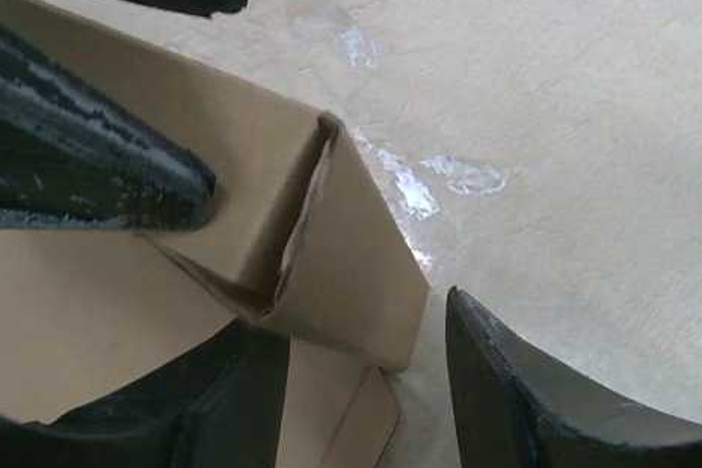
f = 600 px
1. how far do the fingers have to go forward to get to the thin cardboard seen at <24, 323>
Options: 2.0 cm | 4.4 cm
4.4 cm
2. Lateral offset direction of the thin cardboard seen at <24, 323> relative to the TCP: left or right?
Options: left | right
left
